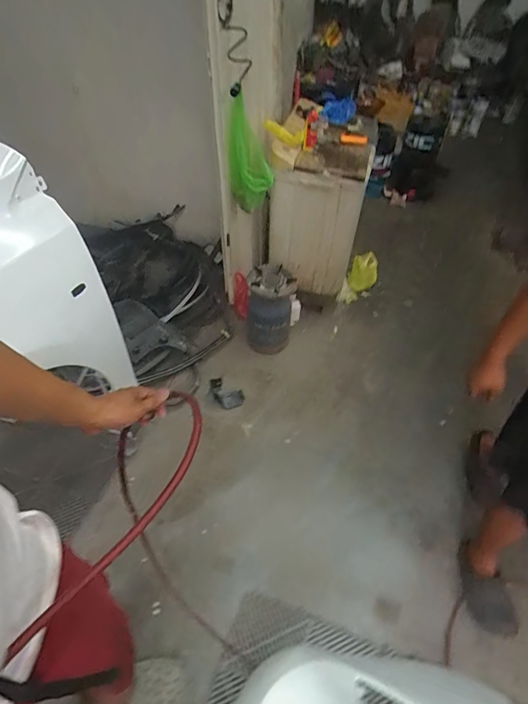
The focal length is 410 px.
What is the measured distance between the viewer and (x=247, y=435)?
1.62 meters

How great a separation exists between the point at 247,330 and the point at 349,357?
1.684 ft

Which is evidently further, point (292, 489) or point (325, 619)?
point (292, 489)

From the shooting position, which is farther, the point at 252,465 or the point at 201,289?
the point at 201,289

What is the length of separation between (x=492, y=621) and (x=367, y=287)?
4.970ft

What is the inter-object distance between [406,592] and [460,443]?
615 mm

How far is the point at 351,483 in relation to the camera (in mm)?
1538

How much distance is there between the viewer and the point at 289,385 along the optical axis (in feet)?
6.03

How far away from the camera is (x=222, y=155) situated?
4.859 ft

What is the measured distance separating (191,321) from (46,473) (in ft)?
2.91

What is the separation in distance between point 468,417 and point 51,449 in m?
1.59

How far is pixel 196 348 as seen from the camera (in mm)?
1859

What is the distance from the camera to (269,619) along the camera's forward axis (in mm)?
1189

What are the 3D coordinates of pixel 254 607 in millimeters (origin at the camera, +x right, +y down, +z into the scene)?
(-29, 763, 1213)

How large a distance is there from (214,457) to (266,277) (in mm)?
798

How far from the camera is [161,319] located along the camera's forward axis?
185.7 centimetres

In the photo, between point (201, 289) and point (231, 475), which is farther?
point (201, 289)

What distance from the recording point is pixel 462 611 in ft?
3.86

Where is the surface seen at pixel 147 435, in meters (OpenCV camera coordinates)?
(-0.430, 0.308, 1.493)

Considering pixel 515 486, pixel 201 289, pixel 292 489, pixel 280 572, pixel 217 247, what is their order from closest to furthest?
pixel 515 486, pixel 280 572, pixel 292 489, pixel 217 247, pixel 201 289

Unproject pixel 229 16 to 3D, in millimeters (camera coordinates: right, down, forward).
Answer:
(-102, -998, 1210)

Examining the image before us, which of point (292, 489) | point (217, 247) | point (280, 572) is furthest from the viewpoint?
point (217, 247)

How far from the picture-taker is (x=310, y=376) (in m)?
1.88
